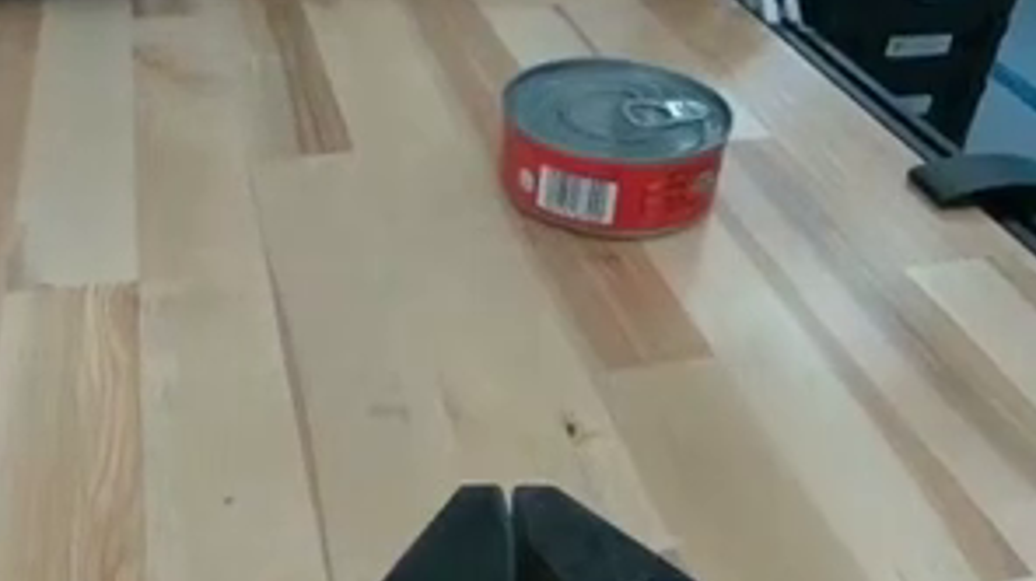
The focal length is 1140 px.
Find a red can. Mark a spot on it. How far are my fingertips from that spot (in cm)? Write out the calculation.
Where the fingertips would meet: pixel (518, 535), depth ≈ 11.0 cm
Red can: pixel (621, 127), depth ≈ 41.1 cm
Forward = object depth - fingertip depth = 41.1 - 11.0 = 30.1 cm
Right of the fingertips ≈ 6.5 cm
Down from the fingertips ≈ -9.5 cm
Straight-line distance = √(forward² + right² + down²) = √(30.1² + 6.5² + (-9.5)²) = 32.2 cm
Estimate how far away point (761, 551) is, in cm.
29.3
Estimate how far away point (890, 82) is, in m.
0.738
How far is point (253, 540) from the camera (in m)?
0.291
